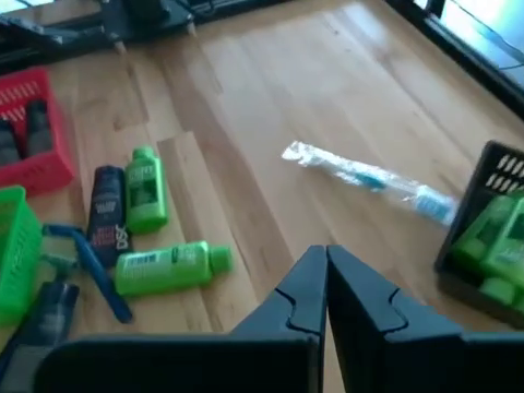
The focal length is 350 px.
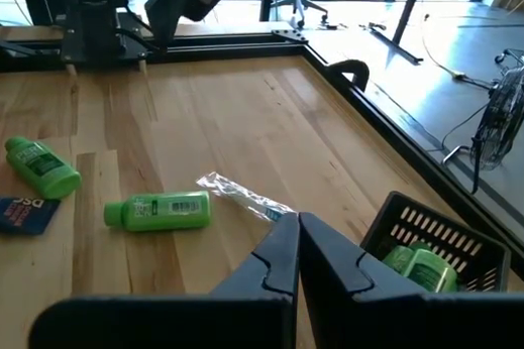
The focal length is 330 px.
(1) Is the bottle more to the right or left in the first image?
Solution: left
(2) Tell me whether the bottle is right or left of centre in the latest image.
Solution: left
